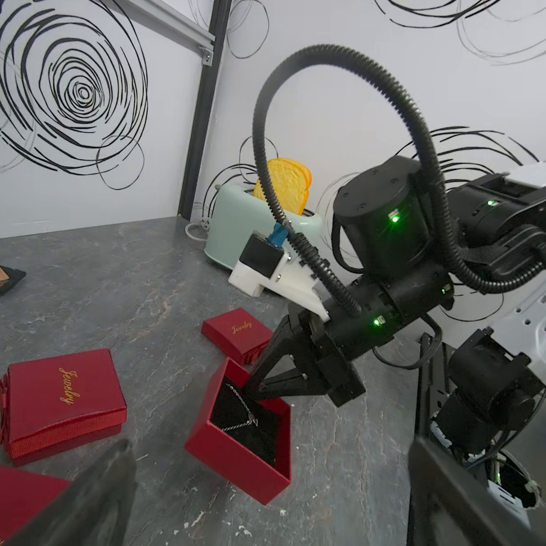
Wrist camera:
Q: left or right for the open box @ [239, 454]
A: left
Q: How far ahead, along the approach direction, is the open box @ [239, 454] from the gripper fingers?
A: 83 millimetres
